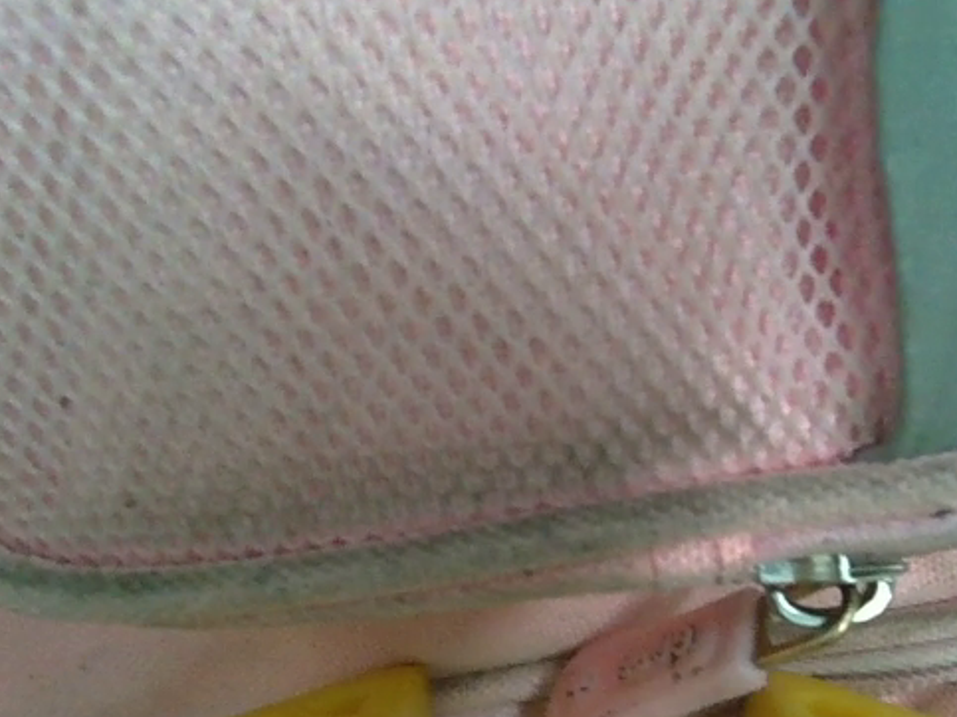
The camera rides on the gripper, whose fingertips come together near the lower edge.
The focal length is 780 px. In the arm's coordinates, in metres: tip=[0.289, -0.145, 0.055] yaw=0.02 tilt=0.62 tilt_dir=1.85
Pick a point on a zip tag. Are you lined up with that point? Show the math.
Zip tag: pixel (644, 676)
Spot straight below the gripper: (588, 708)
Gap right in the image ~ 0.008 m
Gap up in the image ~ 0.007 m
Image right, in the arm's axes = (cos(yaw), sin(yaw)) = (cos(0.02), sin(0.02)) = (1.000, 0.020)
Image up, in the arm's axes = (-sin(yaw), cos(yaw)) = (-0.020, 1.000)
Move = gap right * image right + gap up * image up = 0.008 * (1.000, 0.020) + 0.007 * (-0.020, 1.000) = (0.008, 0.007) m
Goal = tip + move = (0.289, -0.145) + (0.008, 0.007) = (0.297, -0.138) m
Length of the move = sqrt(0.008**2 + 0.007**2) = 0.011 m
Lined up (within 0.02 m)? 0.011 < 0.02, so yes
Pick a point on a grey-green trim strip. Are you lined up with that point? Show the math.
Grey-green trim strip: pixel (936, 42)
Spot straight below the gripper: (588, 708)
Gap right in the image ~ 0.033 m
Gap up in the image ~ 0.058 m
Image right, in the arm's axes = (cos(yaw), sin(yaw)) = (cos(0.02), sin(0.02)) = (1.000, 0.020)
Image up, in the arm's axes = (-sin(yaw), cos(yaw)) = (-0.020, 1.000)
Move = gap right * image right + gap up * image up = 0.033 * (1.000, 0.020) + 0.058 * (-0.020, 1.000) = (0.032, 0.059) m
Goal = tip + move = (0.289, -0.145) + (0.032, 0.059) = (0.321, -0.086) m
Length of the move = sqrt(0.032**2 + 0.059**2) = 0.067 m
Lined up (within 0.02 m)? 0.067 >= 0.02, so no
